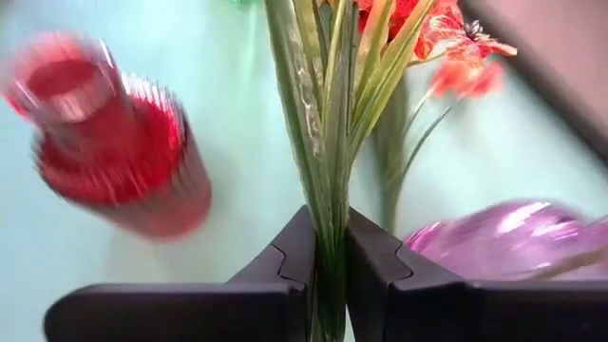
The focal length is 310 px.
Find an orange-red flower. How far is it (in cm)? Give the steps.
Pixel: (471, 81)
Opposite edges: (466, 96), (467, 63)
Span in pixels = √((467 - 466)² + (96 - 63)²) = 33 px
Real span ≈ 2.8 cm
Depth = focal length · real span / span in pixels = 310 · 2.8 / 33 = 26.3 cm
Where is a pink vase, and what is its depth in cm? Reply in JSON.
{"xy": [509, 240], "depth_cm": 13.3}
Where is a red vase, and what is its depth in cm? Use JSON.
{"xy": [119, 161], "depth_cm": 11.8}
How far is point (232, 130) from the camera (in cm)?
23.7
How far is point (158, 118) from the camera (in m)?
0.13
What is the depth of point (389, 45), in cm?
10.1
